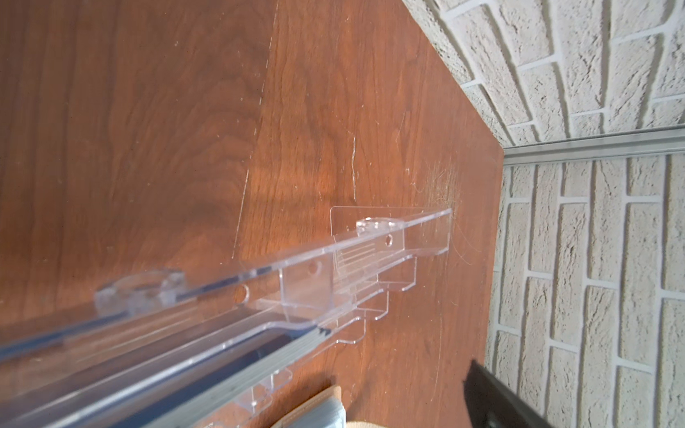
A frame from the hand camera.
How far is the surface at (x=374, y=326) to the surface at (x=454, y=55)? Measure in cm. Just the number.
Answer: 34.5
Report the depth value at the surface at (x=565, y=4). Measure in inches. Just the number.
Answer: 11.8
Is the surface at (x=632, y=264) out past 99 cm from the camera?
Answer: No
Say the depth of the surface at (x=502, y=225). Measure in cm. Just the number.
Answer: 65.0
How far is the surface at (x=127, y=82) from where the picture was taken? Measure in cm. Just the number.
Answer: 12.7
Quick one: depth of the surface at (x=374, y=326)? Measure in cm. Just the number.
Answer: 28.0
